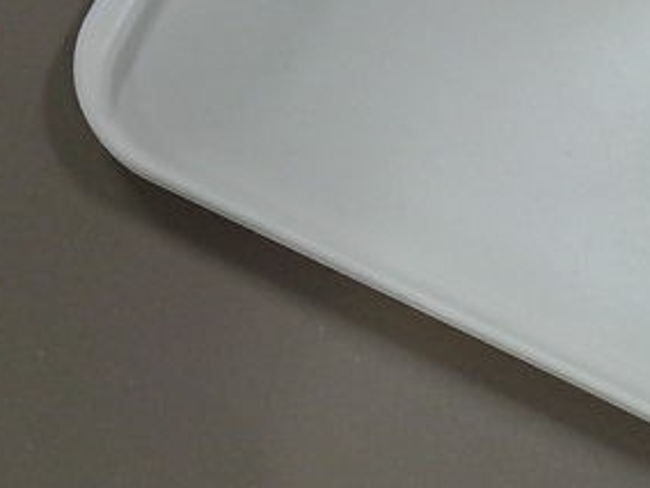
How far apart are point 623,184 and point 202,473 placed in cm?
14.6

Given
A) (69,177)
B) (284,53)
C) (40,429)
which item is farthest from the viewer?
(284,53)

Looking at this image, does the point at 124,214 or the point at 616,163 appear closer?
the point at 124,214

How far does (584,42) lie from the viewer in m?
0.329

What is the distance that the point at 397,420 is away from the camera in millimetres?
286

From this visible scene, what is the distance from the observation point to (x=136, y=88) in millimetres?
298

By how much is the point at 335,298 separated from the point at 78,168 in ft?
0.261

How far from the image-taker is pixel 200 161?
29.6 cm

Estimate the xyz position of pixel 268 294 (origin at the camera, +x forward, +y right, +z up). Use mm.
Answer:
(289, -15, -14)

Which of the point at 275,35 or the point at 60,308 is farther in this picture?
the point at 275,35

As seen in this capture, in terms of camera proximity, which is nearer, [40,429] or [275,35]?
[40,429]

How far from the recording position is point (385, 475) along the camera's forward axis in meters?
0.281

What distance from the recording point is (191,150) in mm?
296

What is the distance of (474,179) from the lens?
1.016 ft

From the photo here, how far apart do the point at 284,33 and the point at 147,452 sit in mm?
127

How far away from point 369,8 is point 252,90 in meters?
0.044

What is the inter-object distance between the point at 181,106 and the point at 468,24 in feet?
0.292

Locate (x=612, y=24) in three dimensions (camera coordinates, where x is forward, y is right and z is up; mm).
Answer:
(333, 84, 65)

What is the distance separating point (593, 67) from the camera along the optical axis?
327mm

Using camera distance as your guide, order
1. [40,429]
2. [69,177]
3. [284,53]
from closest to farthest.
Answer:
[40,429]
[69,177]
[284,53]

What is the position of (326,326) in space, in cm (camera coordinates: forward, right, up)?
(29.0, 0.0, -2.2)

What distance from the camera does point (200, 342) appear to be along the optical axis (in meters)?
0.282

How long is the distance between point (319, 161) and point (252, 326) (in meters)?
0.051
